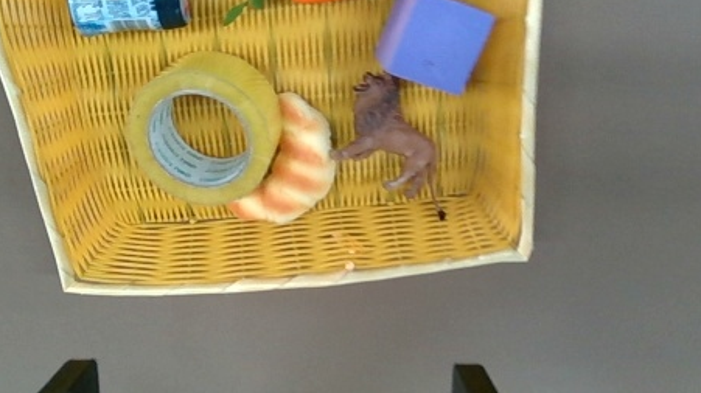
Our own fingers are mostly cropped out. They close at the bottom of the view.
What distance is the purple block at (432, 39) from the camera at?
42.4 cm

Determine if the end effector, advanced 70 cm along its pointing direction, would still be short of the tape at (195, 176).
no

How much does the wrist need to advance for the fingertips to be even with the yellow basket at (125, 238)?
36.8 cm

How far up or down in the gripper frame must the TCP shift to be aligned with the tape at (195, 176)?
up by 0.9 cm

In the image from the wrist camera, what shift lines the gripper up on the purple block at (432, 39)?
right by 9.2 cm, up by 11.3 cm

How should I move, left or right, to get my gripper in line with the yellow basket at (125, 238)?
left

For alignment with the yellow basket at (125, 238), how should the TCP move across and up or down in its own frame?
left by 16.0 cm, down by 5.3 cm

